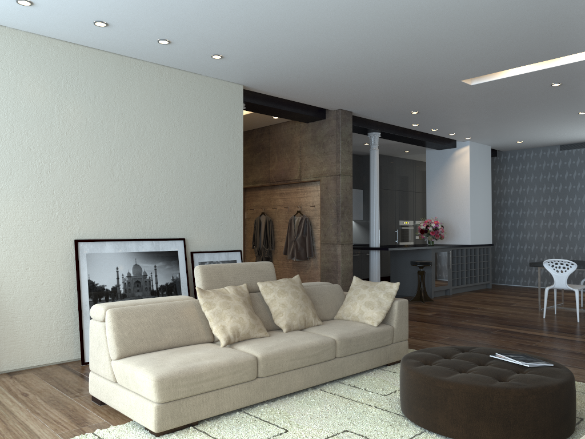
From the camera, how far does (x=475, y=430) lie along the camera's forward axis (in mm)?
2810

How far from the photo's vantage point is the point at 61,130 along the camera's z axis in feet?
15.5

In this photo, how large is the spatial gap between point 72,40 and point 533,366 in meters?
4.68

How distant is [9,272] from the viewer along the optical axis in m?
4.40

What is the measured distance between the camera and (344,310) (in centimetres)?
468

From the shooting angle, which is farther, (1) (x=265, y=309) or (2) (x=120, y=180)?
(2) (x=120, y=180)

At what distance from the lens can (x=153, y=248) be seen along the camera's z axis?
529cm

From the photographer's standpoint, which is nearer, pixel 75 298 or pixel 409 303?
pixel 75 298

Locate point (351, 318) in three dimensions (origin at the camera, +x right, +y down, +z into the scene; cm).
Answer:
(54, 90, 461)

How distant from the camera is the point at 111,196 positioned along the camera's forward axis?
5027mm

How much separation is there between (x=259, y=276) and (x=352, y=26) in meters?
2.32

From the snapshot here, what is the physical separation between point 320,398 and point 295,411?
0.32m

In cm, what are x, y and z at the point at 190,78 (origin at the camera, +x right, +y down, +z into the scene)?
(-114, -158, 567)

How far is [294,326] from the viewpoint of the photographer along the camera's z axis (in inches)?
165

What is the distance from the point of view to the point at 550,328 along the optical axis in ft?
20.7

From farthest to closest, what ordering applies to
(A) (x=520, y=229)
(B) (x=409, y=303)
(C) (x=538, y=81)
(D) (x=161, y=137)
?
(A) (x=520, y=229) → (B) (x=409, y=303) → (C) (x=538, y=81) → (D) (x=161, y=137)

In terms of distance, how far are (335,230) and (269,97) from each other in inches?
83.4

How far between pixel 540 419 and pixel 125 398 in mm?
2441

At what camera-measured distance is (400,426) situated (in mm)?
3100

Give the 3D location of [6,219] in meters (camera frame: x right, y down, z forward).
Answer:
(-2.47, 0.00, 4.38)

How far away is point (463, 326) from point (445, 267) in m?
3.12

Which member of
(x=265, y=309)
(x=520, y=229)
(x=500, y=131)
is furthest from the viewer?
(x=520, y=229)

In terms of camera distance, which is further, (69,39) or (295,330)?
(69,39)
